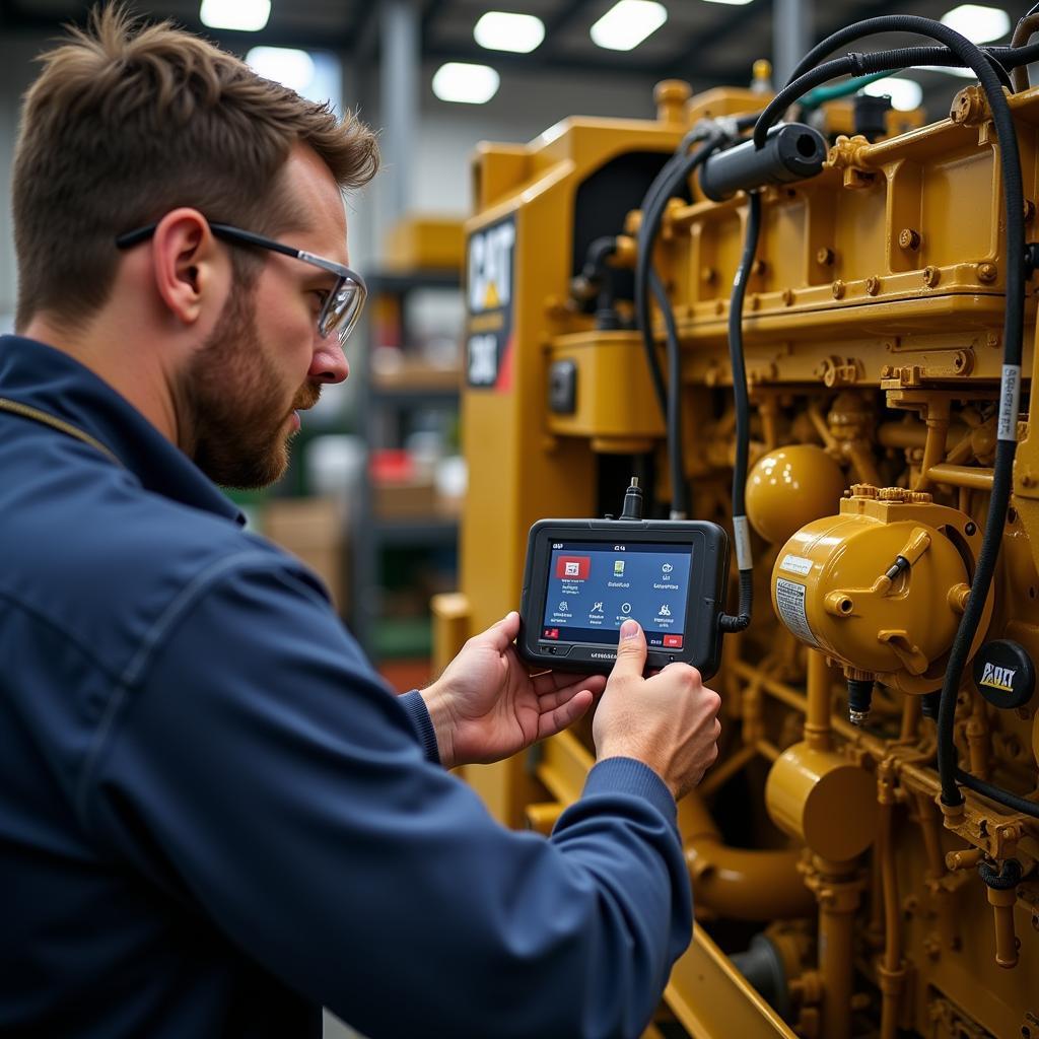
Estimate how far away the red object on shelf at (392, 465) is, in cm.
560.9
